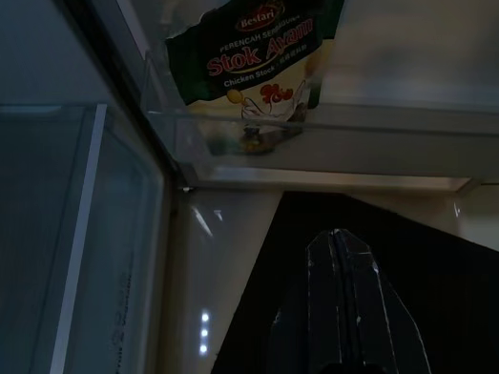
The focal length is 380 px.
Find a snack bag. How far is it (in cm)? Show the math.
Pixel: (249, 64)
Opposite edges: (192, 111), (339, 15)
Size in pixels = √((339 - 192)² + (111 - 15)²) = 176 px
True size ≈ 14.3 cm
Distance = focal length × true size / size in pixels = 380 × 14.3 / 176 = 30.9 cm
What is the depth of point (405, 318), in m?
0.072
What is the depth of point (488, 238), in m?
0.745
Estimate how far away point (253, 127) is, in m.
0.342
